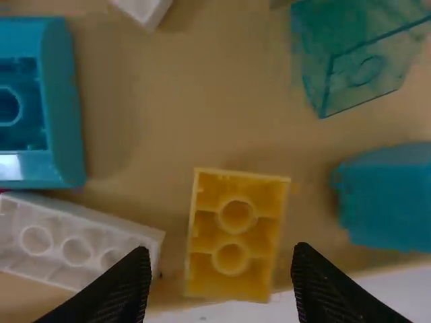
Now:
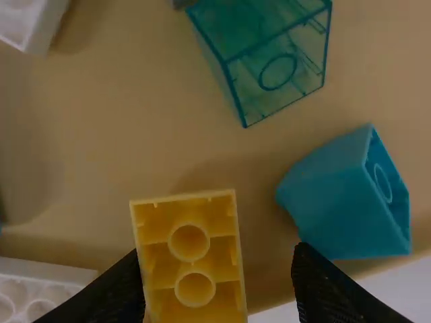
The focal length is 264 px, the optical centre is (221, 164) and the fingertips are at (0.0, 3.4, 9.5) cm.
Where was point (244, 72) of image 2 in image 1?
[342, 67]
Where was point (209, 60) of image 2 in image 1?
[302, 53]
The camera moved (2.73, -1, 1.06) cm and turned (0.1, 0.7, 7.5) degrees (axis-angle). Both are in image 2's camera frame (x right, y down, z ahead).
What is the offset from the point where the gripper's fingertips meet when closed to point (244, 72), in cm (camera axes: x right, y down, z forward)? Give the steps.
Match in image 1: (342, 67)
Lens distortion: small
Without the rotation = (342, 67) rotated by (-0.1, -0.7, -7.5) degrees = (324, 53)
Parallax in x = 324 - 244 = 80 px
Pixels from centre = 324 - 221 = 103 px
Depth = (focal length * move right - pixels from centre * move ahead) / parallax = (264 * 2.73 - 103 * 1.06) / 80 = (720.72 - 109.18) / 80 = 611.54 / 80 = 7.6 cm
Right of the camera = (x - centre x) * depth / focal length = (244 - 221) * 7.6 / 264 = 0.7 cm
Down from the camera = (y - centre y) * depth / focal length = (72 - 164) * 7.6 / 264 = -2.6 cm
Offset = (right, down, depth) - fingertips = (0.7, -2.6, 7.6) - (0.0, 3.4, 9.5) = (0.7, -6.0, -1.9) cm
Between the fingers? no
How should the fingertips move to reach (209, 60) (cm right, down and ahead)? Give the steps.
Match in image 1: (302, 53)
Lens distortion: small
Without the rotation = (302, 53) rotated by (-0.1, -0.7, -7.5) degrees = (283, 45)
Parallax in x = 283 - 209 = 74 px
Pixels from centre = 283 - 221 = 62 px
Depth = (focal length * move right - pixels from centre * move ahead) / parallax = (264 * 2.73 - 62 * 1.06) / 74 = (720.72 - 65.72) / 74 = 655 / 74 = 8.9 cm
Right of the camera = (x - centre x) * depth / focal length = (209 - 221) * 8.9 / 264 = -0.4 cm
Down from the camera = (y - centre y) * depth / focal length = (60 - 164) * 8.9 / 264 = -3.5 cm
Offset = (right, down, depth) - fingertips = (-0.4, -3.5, 8.9) - (0.0, 3.4, 9.5) = (-0.4, -6.9, -0.6) cm
Between the fingers? no
